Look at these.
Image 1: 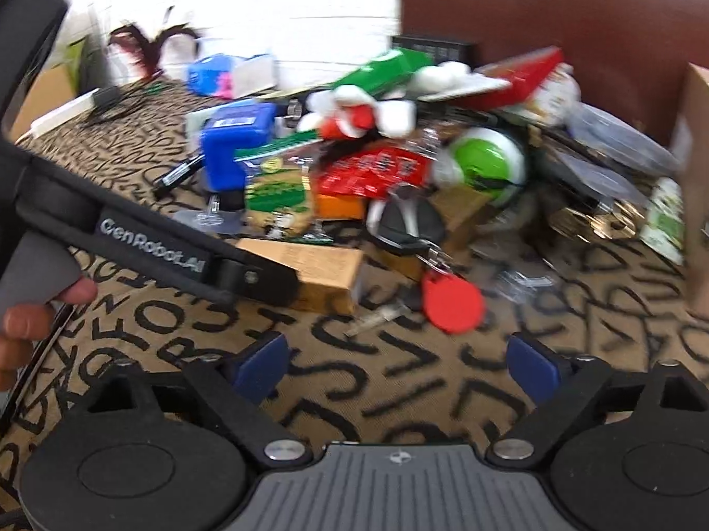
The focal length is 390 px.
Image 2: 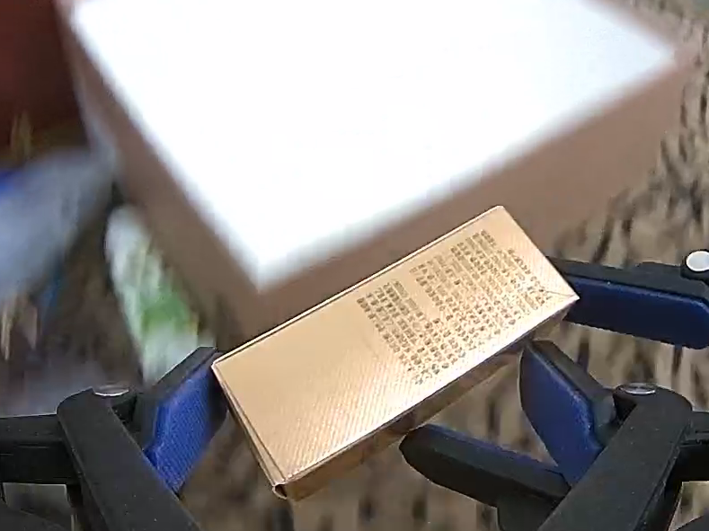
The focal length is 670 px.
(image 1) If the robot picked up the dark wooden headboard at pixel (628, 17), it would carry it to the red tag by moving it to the left in the frame.
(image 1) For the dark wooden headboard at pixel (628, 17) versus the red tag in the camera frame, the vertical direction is up.
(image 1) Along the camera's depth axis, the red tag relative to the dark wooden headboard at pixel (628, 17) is closer.
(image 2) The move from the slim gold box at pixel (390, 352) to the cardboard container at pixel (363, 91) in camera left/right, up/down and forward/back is 0.3 in to the left, 3.1 in up and 7.1 in forward.
